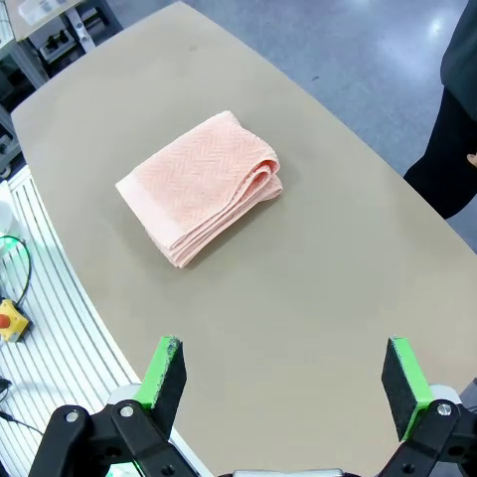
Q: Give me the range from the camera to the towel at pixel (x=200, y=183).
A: about 59.7 centimetres
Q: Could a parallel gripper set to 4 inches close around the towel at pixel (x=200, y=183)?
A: no
